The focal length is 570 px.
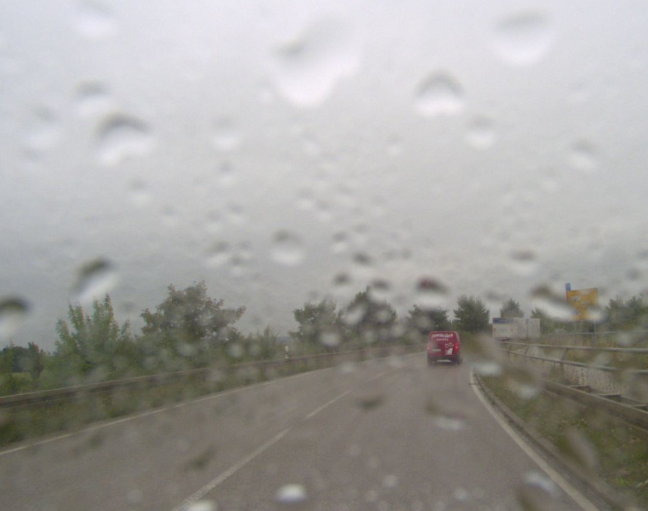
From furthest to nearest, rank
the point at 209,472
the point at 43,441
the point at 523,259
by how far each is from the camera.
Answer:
the point at 523,259 > the point at 43,441 > the point at 209,472

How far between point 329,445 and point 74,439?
425 cm

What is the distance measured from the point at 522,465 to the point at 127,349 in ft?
60.3

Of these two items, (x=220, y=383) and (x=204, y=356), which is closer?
(x=220, y=383)

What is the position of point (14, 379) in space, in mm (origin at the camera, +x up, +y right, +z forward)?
(-4151, -10126, 19745)

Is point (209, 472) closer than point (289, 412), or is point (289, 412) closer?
point (209, 472)

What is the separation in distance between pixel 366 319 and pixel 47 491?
52422 millimetres

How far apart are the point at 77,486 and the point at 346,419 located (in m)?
5.33

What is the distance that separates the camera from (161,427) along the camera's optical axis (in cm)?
1028

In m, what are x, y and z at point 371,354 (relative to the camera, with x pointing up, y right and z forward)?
(-7.46, 3.74, 42.84)

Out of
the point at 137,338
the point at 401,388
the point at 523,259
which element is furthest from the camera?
the point at 523,259

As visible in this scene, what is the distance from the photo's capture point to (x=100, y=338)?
70.3 feet

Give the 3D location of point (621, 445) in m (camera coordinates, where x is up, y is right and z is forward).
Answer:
(-2.03, 3.25, 5.68)

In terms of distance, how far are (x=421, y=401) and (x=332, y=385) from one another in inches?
227

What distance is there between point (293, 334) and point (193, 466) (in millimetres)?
37638

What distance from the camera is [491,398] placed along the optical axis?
13287 mm

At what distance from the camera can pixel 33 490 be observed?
19.7ft

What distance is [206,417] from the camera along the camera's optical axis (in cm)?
1143

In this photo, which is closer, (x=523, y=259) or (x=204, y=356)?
(x=204, y=356)

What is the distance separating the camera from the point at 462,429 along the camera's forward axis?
8.99 metres

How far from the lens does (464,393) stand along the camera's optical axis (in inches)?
589

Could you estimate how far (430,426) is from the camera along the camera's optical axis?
30.5ft

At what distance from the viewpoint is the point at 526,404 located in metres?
9.55
